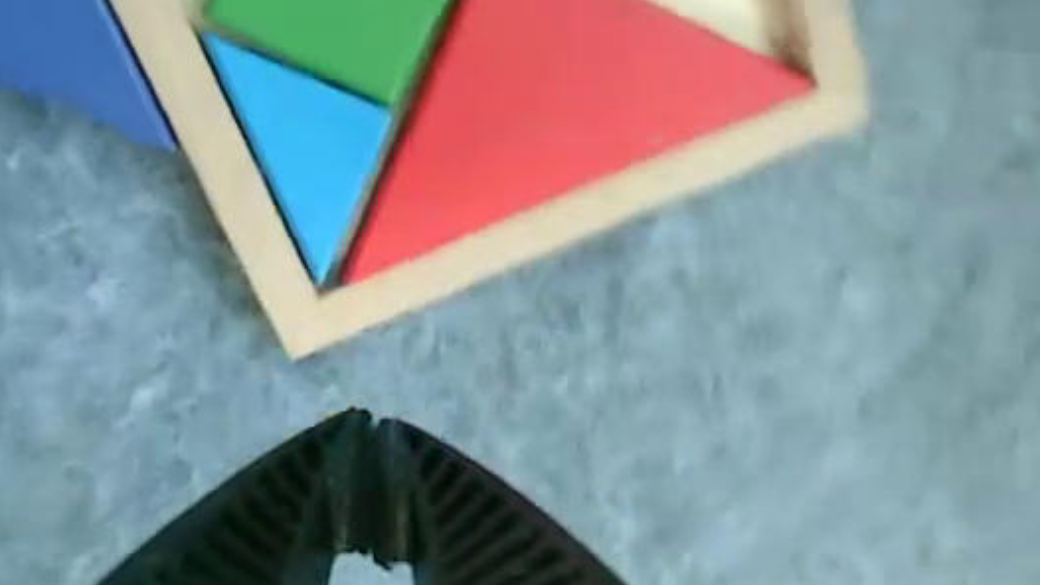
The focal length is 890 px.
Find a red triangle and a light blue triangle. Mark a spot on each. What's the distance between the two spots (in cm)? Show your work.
Red triangle: pixel (564, 80), depth ≈ 16.0 cm
Light blue triangle: pixel (315, 135), depth ≈ 15.5 cm
Gap across the image ≈ 4.5 cm
Depth gap = 16.0 - 15.5 = 0.5 cm
Total distance = sqrt(gap across the image^2 + depth gap^2) = sqrt(4.5^2 + 0.5^2) = 4.5 cm
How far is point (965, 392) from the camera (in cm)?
20.4
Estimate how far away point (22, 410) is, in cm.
16.7
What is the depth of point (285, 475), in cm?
10.9
